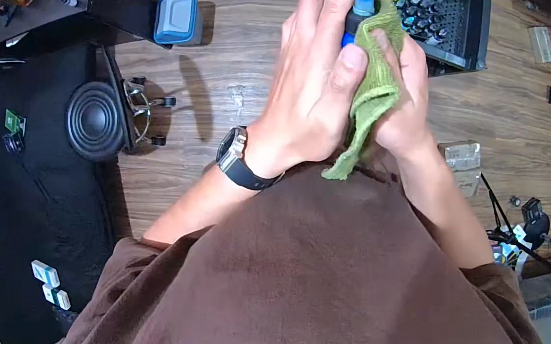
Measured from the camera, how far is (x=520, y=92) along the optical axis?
136.6 cm

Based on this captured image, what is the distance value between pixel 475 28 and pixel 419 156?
24.31 inches

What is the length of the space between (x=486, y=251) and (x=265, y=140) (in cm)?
30.0

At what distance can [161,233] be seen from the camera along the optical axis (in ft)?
1.035

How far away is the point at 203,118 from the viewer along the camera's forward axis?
1.384 metres

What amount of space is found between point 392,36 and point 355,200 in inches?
7.22

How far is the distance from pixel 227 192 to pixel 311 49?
15.0 centimetres

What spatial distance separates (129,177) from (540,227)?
250.9 centimetres

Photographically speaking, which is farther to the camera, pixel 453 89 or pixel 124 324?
pixel 453 89

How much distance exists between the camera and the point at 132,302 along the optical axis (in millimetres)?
186

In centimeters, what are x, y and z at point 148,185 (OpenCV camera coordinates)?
(-64.7, 6.1, 145.9)

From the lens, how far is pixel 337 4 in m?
0.174

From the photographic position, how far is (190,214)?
0.296m

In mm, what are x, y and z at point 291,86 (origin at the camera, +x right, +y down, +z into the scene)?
(11, -64, 224)

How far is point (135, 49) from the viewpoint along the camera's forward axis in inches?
51.43

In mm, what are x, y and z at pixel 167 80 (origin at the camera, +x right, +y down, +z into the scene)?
(-514, -433, 1339)

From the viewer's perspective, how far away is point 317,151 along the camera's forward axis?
8.99 inches

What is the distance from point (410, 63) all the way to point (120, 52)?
1.519 meters

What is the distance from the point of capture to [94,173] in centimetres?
117.5
